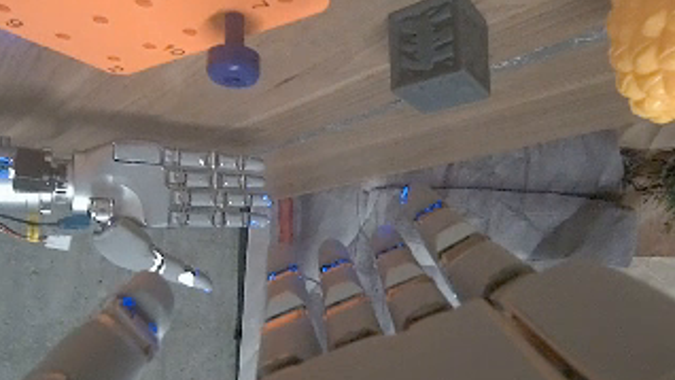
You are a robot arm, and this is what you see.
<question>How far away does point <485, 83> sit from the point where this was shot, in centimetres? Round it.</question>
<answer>33</answer>
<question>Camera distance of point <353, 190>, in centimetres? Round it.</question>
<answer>87</answer>
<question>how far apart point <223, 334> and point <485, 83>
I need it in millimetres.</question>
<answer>858</answer>
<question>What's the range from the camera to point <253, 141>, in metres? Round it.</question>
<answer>0.61</answer>
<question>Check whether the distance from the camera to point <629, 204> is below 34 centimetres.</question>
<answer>No</answer>
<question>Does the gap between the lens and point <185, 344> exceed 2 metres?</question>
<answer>No</answer>
